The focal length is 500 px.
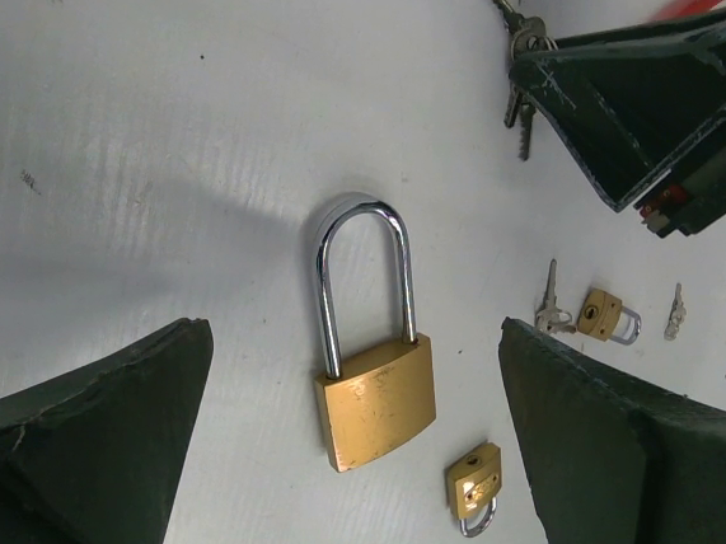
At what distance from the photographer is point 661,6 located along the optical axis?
28.6 centimetres

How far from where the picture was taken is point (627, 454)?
7.9 centimetres

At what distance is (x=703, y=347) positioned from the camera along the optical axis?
46.1 centimetres

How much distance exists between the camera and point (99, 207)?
146 mm

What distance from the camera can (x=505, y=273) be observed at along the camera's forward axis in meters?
0.266

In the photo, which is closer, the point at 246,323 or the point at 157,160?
the point at 157,160

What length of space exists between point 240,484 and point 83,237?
0.117 m

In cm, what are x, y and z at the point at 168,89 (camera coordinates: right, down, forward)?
(-5.9, -5.5, 14.9)

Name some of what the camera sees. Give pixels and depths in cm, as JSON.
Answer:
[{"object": "small padlocks", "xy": [602, 314], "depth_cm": 31.3}, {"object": "brass padlock", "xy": [376, 404], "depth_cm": 21.2}]

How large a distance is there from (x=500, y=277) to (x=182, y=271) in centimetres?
16.5

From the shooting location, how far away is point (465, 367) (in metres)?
0.267

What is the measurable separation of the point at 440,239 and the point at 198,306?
11.3 cm

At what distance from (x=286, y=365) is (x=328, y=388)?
0.063 feet

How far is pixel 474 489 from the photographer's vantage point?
281 millimetres

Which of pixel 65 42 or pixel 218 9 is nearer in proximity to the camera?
pixel 65 42

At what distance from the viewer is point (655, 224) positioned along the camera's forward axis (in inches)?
7.52

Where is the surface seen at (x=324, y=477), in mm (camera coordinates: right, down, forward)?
(-18, 94, 228)

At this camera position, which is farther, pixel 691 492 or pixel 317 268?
pixel 317 268
